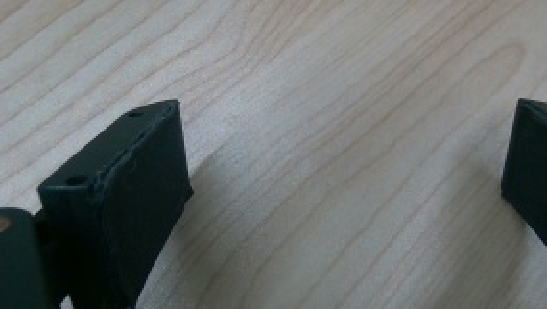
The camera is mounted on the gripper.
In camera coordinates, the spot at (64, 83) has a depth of 12.7 centimetres.
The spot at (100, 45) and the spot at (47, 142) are 3.3 centimetres apart.
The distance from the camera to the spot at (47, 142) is 12.0 centimetres.
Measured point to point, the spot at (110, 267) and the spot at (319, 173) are 5.8 centimetres apart.
